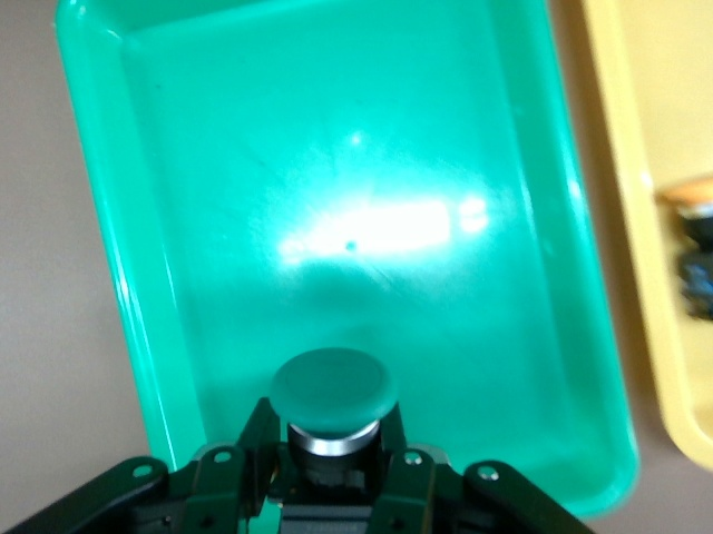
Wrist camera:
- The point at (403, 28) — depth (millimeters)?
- About 247 mm from the camera.
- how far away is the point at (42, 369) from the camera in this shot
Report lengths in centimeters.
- About 25.3 cm from the camera.
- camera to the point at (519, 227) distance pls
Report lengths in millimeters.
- Roughly 247 mm.
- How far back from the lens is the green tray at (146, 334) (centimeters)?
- 23.3 cm from the camera.
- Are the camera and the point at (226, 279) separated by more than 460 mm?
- No
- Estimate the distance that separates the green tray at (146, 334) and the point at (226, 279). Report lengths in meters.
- About 0.051 m.
